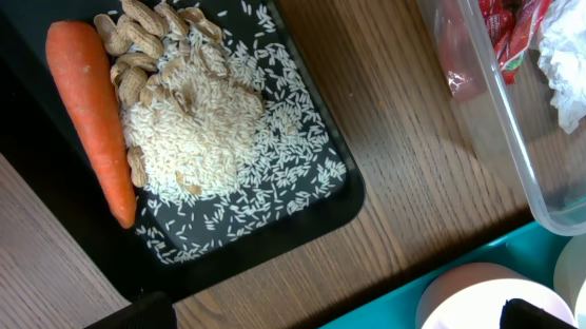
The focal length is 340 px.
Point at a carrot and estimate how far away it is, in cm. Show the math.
Position in the image: (78, 62)
Opposite edges: (61, 21), (135, 205)
Span in pixels = √((135 - 61)² + (205 - 21)²) = 198 px
Physical span ≈ 12.0 cm
Depth = focal length × physical span / span in pixels = 340 × 12.0 / 198 = 20.6 cm
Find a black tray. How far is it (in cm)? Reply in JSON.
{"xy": [40, 148], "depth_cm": 22.4}
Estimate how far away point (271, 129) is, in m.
0.240
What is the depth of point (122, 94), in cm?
22.0
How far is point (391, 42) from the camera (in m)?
0.230
